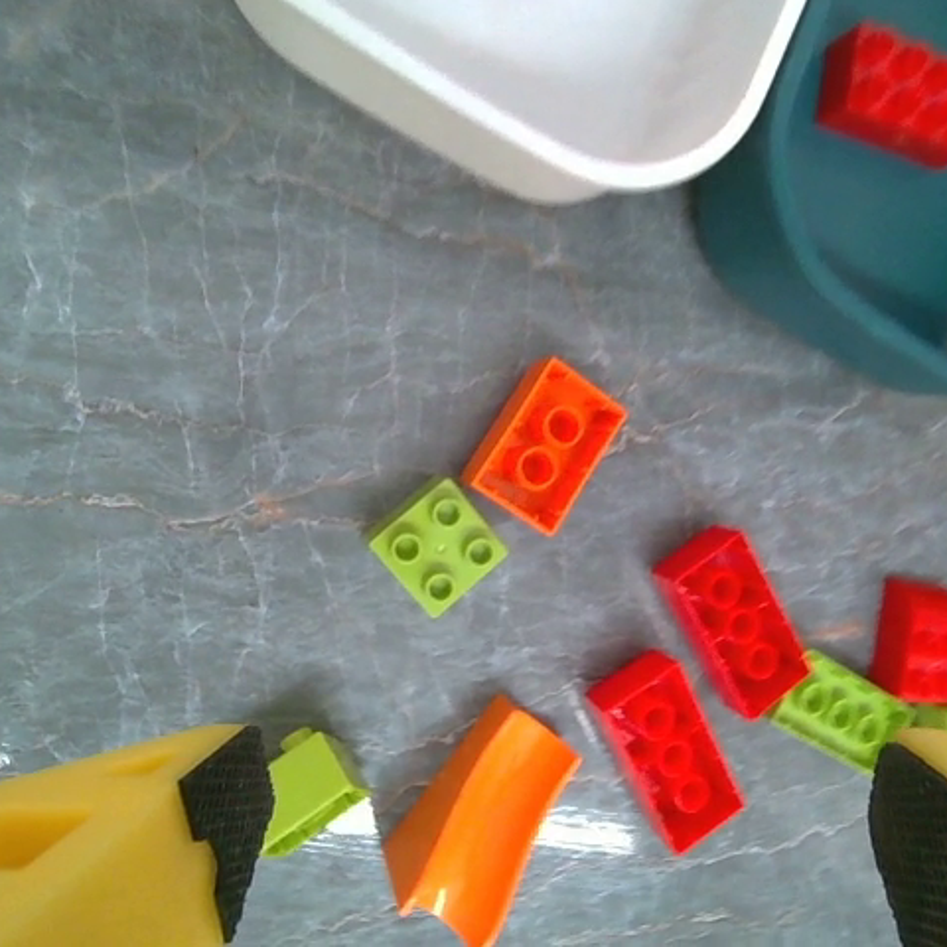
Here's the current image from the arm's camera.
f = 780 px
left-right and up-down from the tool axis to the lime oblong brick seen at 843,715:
Right by 11 centimetres, down by 15 centimetres.
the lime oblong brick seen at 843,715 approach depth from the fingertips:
17 centimetres.
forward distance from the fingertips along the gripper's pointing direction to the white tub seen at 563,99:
22 centimetres.
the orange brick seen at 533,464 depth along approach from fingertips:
16 centimetres.
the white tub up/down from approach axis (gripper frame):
Up by 7 centimetres.
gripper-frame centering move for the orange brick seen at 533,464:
Left by 1 centimetre, down by 3 centimetres.
